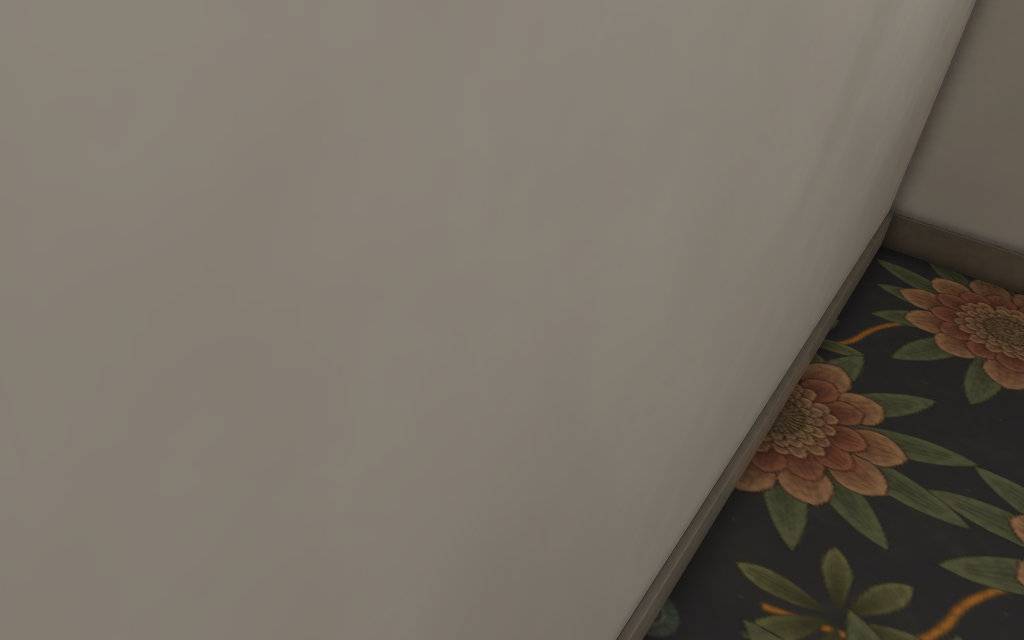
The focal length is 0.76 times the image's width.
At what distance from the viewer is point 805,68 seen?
1.675 feet

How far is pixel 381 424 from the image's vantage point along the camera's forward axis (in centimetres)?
23.2

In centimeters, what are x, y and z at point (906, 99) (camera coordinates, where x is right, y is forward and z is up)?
(55.6, 110.4, 31.0)

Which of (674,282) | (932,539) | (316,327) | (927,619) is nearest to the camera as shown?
(316,327)

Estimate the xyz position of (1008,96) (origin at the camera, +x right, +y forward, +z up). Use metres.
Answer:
(0.938, 1.482, 0.422)

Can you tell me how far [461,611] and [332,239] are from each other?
0.23 meters

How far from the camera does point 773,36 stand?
0.42 metres

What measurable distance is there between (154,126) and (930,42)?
119.0cm

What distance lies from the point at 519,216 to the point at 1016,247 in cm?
168.3

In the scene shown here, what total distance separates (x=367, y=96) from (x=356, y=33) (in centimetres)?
1.4

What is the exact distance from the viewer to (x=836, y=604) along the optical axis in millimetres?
949

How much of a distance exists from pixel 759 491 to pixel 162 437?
3.417ft

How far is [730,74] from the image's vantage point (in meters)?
0.38

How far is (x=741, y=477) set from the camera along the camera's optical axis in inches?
43.68

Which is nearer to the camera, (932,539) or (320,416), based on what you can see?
(320,416)

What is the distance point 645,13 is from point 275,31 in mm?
167

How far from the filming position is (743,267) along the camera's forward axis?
1.957ft

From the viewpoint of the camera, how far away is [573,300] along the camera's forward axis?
12.75 inches

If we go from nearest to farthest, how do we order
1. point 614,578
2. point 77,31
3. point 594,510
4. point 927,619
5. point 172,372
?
point 77,31
point 172,372
point 594,510
point 614,578
point 927,619

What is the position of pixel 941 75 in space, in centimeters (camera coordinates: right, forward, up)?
(79.5, 145.2, 45.3)

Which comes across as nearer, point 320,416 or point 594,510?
point 320,416

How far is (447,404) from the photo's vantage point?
264 millimetres

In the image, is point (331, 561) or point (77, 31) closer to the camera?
point (77, 31)
